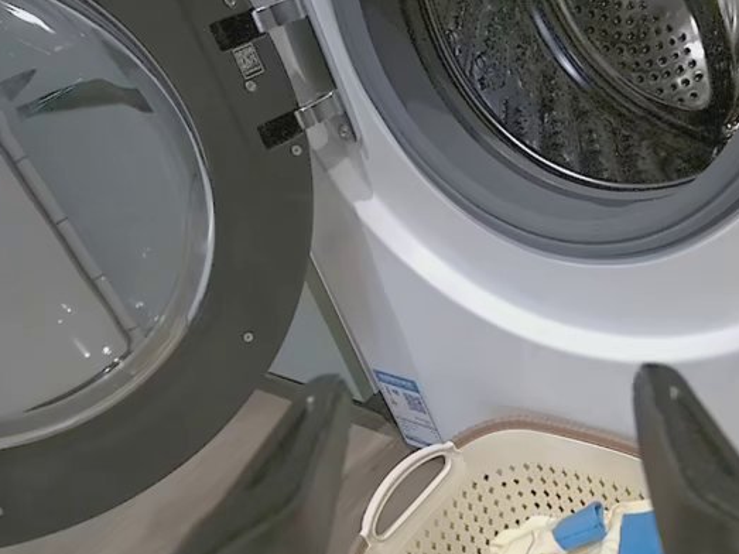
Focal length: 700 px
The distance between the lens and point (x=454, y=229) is 22 in.
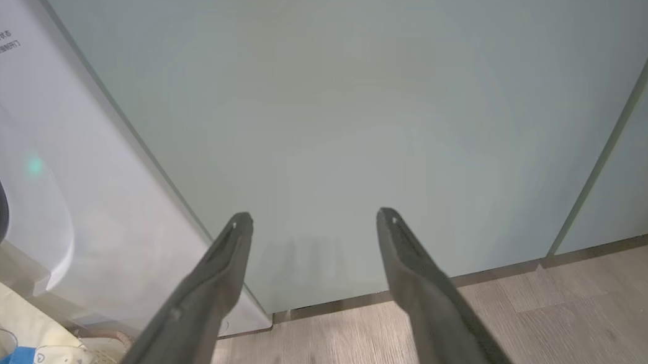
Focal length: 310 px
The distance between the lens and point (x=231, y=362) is 19 in.
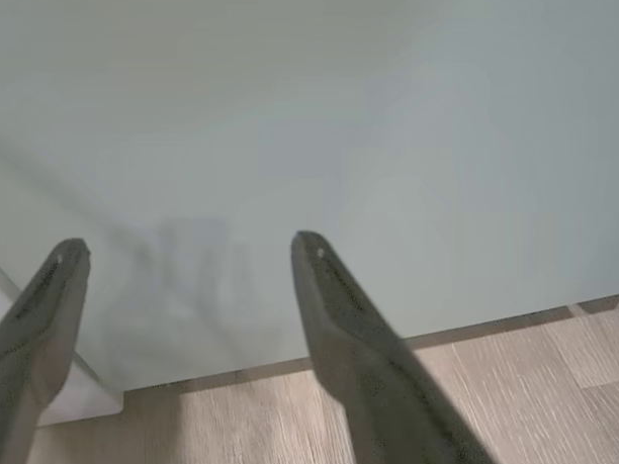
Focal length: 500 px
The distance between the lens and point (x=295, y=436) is 18 in.
